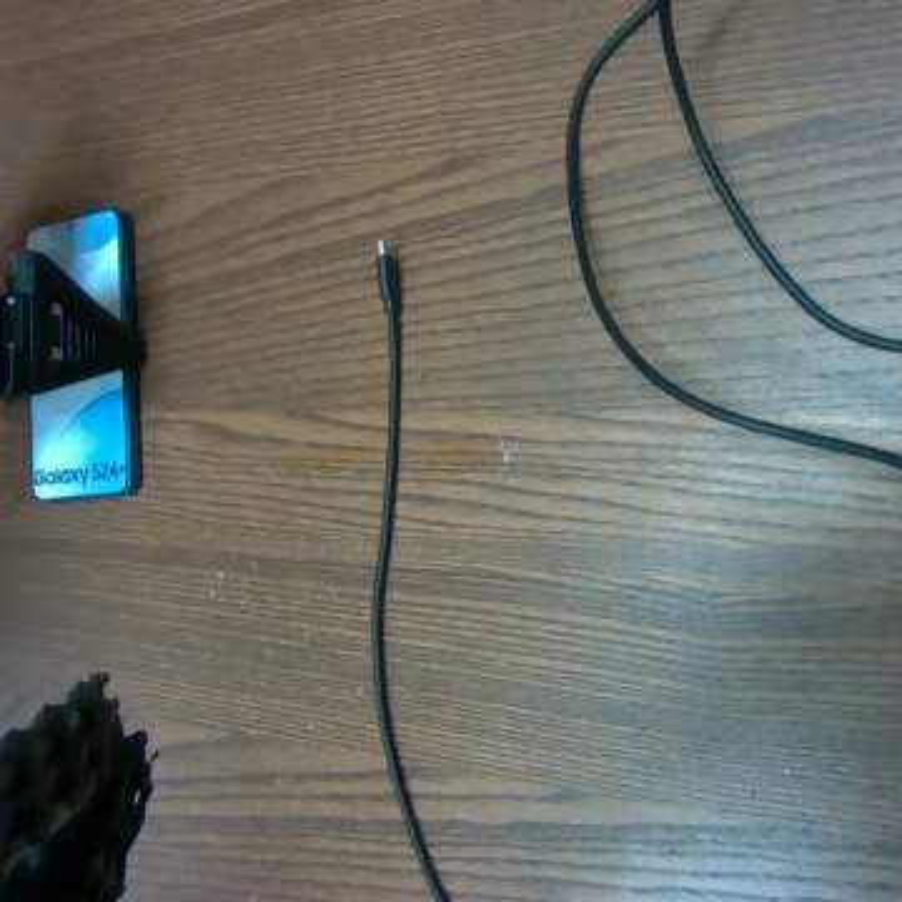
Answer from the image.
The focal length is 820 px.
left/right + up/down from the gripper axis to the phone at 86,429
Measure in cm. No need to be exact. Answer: 26 to the left, then 10 down
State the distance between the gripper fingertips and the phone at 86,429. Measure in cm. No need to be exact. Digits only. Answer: 43
